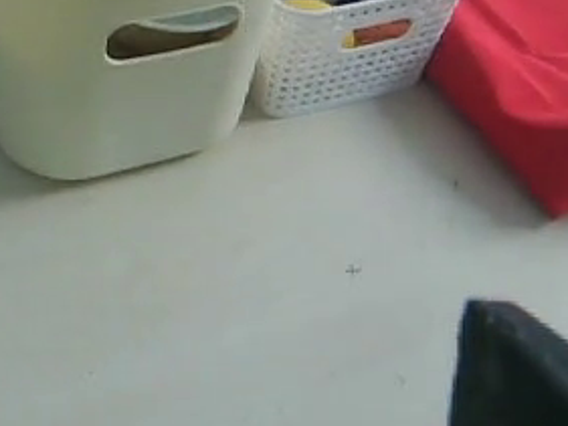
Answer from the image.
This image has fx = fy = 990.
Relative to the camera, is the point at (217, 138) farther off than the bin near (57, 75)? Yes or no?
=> yes
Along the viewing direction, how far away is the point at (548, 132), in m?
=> 0.608 m.
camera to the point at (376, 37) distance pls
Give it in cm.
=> That's 61.5 cm.
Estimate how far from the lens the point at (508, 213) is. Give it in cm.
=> I'd estimate 60.6 cm.
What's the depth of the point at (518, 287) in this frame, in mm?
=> Approximately 566 mm.
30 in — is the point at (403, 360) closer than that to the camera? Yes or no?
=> yes
